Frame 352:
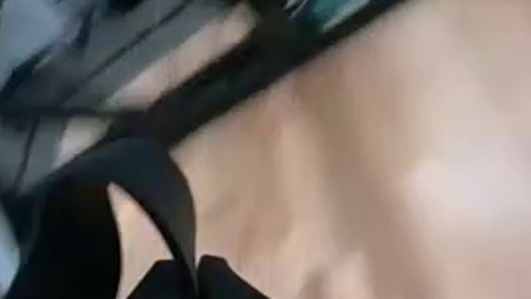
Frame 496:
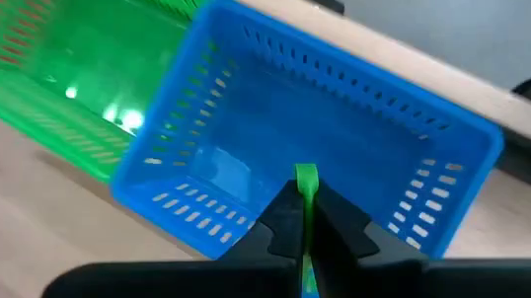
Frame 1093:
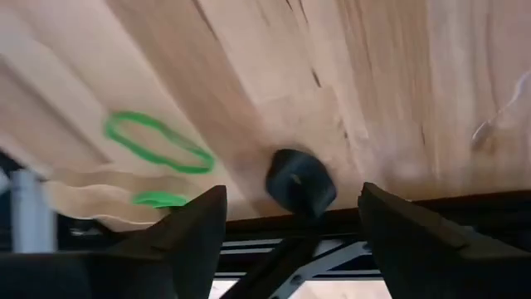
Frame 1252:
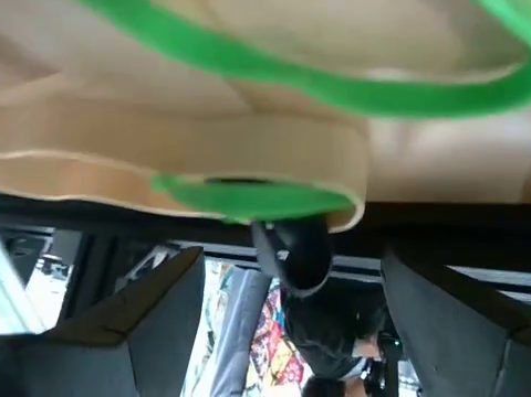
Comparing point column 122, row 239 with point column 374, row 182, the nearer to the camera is point column 374, row 182.
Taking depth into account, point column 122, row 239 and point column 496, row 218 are 6 in apart.
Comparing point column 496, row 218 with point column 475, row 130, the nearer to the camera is point column 475, row 130.
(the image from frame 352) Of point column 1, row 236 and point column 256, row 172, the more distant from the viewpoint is point column 1, row 236.
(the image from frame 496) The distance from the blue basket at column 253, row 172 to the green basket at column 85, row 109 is 5 in.
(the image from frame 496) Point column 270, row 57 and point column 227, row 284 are 7 in apart.
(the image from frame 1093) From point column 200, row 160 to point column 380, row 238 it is 5 in.
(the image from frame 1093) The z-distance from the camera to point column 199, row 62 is 5 in.
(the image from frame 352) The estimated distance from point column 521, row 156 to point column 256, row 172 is 8 in.
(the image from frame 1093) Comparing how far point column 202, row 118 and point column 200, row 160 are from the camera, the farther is point column 200, row 160.
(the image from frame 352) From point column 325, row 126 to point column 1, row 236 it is 15 in.
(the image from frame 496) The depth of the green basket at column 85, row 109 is 9 in.
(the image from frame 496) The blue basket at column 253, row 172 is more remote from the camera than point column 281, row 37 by 2 in.
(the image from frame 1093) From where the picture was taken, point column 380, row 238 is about 3 in away.
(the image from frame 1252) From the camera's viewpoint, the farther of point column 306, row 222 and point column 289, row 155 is point column 306, row 222.
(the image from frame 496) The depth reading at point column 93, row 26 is 9 in.
